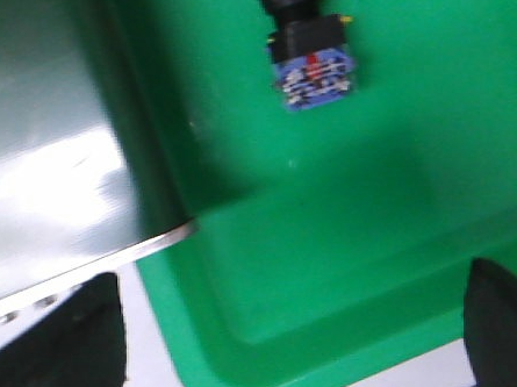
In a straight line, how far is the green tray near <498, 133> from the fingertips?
roughly 20.6 centimetres
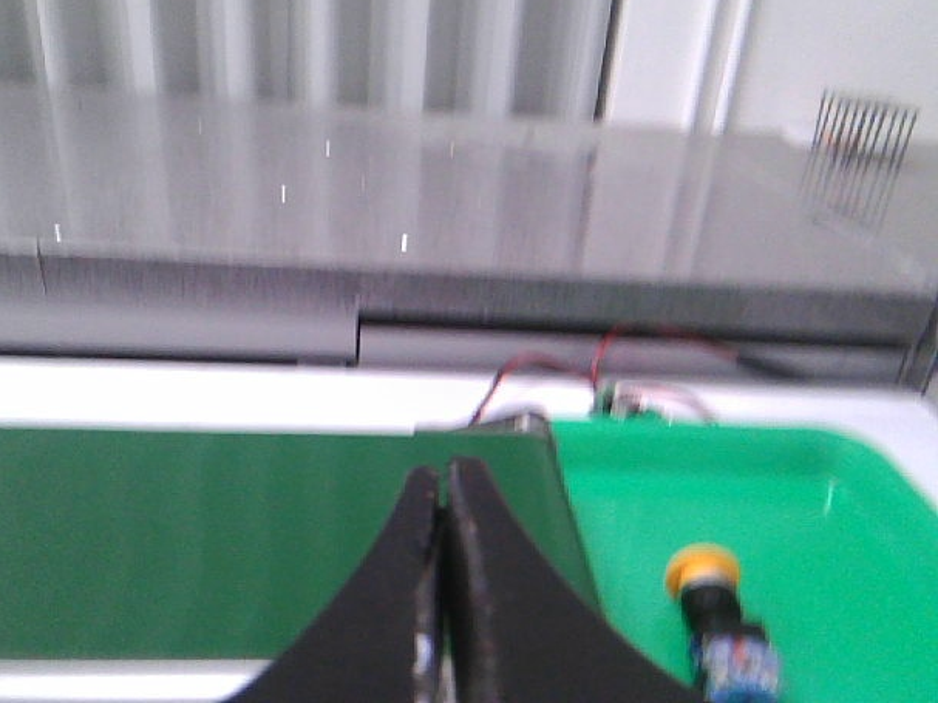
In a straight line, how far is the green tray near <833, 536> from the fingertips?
roughly 43.6 centimetres
